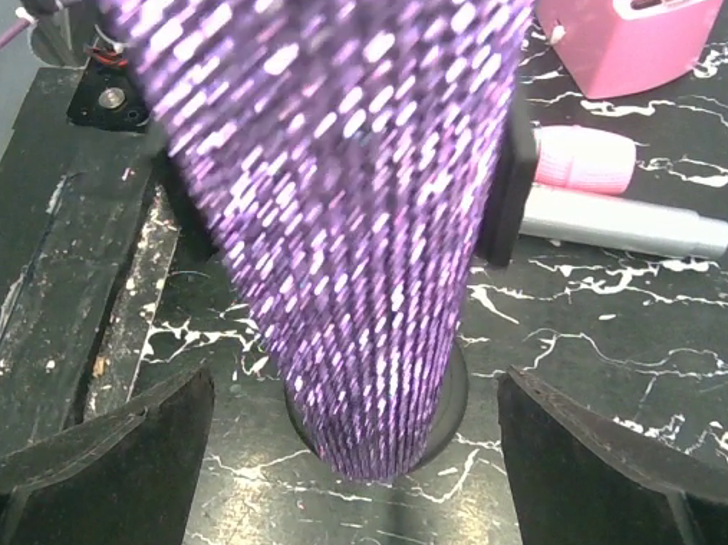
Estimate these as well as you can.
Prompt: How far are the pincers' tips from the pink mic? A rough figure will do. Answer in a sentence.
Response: It measures 28 centimeters.

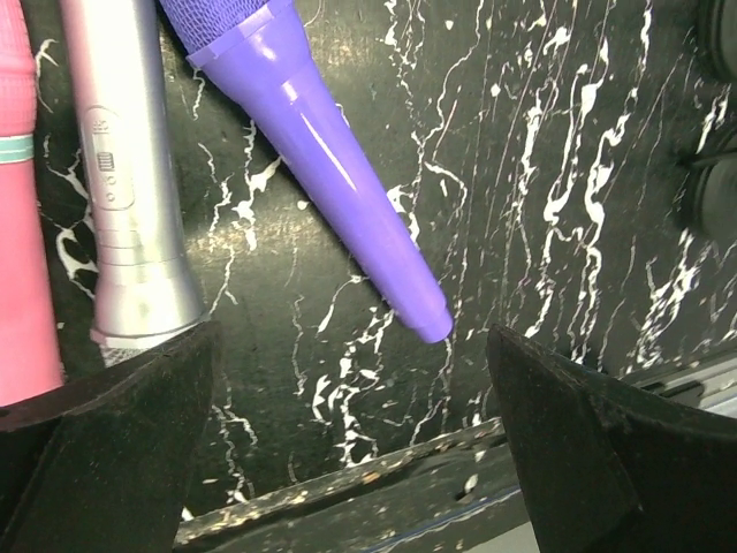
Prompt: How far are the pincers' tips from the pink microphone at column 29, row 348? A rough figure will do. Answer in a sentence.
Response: It measures 14 centimeters.

